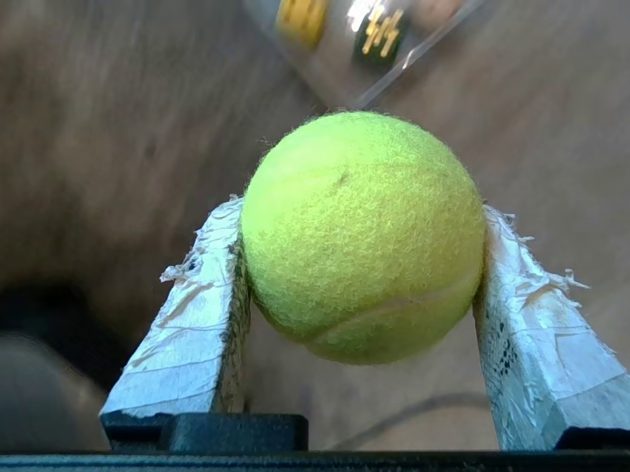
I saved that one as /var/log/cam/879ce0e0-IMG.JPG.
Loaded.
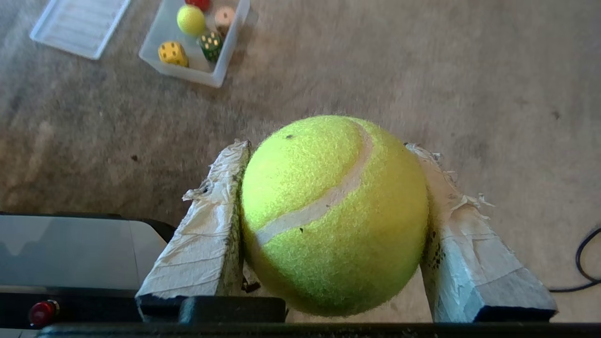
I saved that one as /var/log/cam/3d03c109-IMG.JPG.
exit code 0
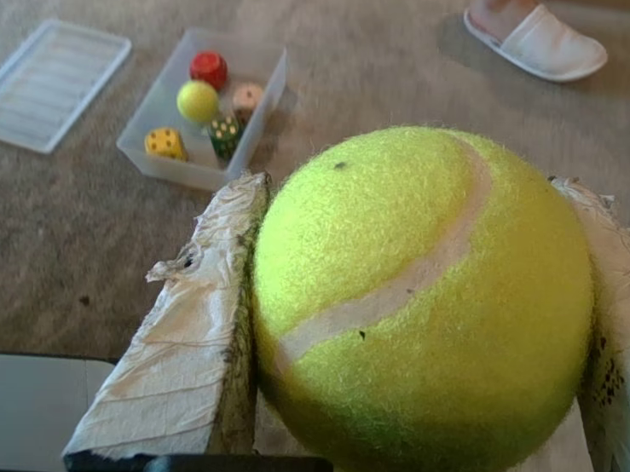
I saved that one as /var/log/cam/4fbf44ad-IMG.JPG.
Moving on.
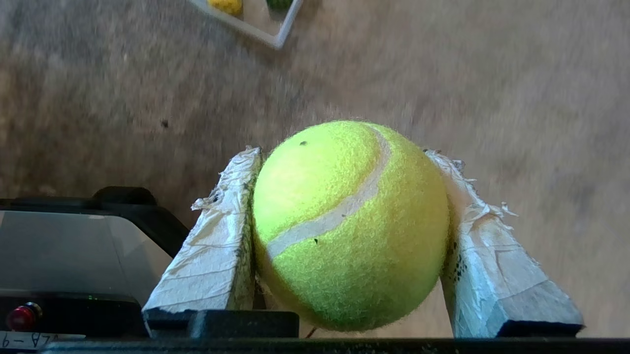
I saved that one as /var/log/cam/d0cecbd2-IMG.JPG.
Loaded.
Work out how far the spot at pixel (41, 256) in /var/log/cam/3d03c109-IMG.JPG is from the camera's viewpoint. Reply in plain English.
Depth: 40.0 centimetres.

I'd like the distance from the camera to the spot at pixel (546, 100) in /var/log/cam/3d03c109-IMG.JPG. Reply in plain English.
It's about 73.6 centimetres away.

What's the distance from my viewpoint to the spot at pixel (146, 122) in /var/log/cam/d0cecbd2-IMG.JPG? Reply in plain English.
Approximately 59.2 centimetres.

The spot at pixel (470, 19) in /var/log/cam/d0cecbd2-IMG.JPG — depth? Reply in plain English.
I'd estimate 57.7 centimetres.

